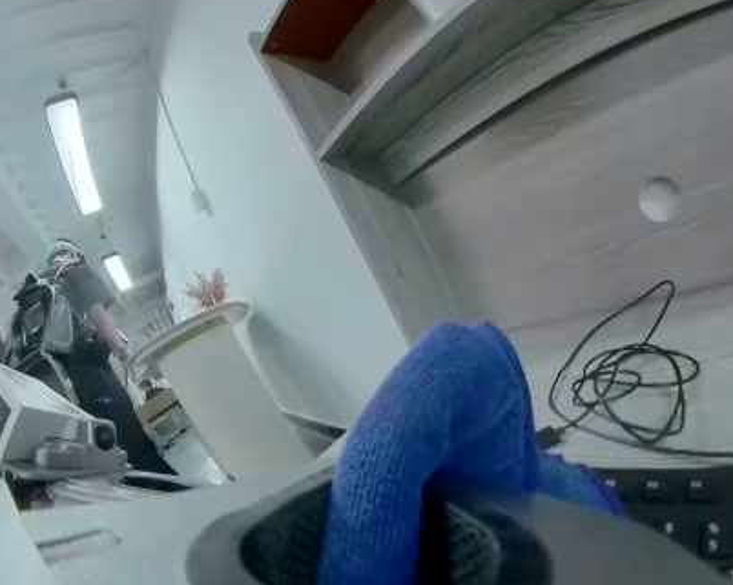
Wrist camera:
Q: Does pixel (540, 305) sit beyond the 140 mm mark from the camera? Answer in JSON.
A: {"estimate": true}
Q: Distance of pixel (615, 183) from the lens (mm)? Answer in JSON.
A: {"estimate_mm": 238}
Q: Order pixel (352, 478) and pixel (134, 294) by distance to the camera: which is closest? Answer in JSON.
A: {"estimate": "pixel (352, 478)"}
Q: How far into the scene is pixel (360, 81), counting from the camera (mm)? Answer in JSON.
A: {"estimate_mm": 400}
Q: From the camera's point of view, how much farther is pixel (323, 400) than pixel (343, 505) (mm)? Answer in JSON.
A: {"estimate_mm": 1106}
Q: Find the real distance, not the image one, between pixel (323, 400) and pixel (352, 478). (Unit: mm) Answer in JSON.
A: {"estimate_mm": 1199}
